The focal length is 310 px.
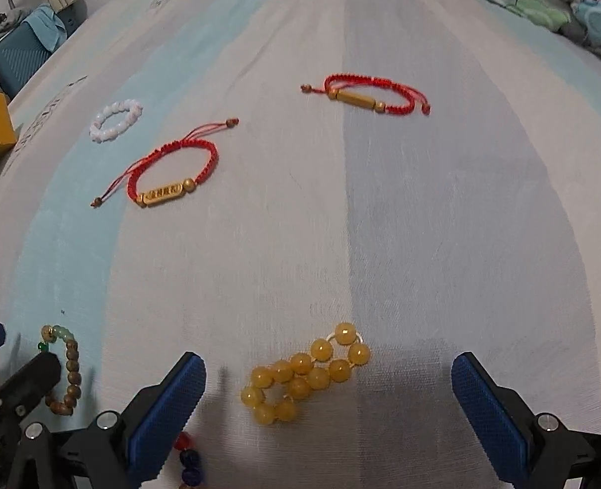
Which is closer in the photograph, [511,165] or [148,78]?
[511,165]

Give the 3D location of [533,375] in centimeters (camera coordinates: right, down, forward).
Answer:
(11.4, 6.3, 10.8)

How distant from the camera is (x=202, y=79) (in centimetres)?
27.4

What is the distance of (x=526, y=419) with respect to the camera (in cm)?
5.7

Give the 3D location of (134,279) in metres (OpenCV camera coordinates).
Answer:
(-0.101, 0.019, 0.164)

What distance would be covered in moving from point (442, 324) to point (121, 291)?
0.180 m

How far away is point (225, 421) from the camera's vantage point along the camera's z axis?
0.400ft

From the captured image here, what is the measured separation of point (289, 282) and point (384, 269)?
0.155ft

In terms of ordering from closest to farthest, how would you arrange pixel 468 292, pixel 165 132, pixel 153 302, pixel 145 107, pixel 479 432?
pixel 479 432, pixel 468 292, pixel 153 302, pixel 165 132, pixel 145 107

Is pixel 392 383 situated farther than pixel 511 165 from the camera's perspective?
No

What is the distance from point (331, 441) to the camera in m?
0.112

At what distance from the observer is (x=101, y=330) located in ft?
0.502

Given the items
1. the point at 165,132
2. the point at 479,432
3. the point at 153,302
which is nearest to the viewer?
the point at 479,432

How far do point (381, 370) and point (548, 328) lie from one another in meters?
0.095

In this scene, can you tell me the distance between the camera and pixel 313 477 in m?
0.105

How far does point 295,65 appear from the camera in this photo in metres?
0.258

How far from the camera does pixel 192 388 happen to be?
0.341ft

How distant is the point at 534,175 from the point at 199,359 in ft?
0.754

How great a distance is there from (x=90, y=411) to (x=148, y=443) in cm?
11.5

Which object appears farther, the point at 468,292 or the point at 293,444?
the point at 468,292

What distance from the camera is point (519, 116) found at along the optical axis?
195 mm

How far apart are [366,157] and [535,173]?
0.123 meters

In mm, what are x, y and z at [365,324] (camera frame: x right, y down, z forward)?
(29, 36, 135)
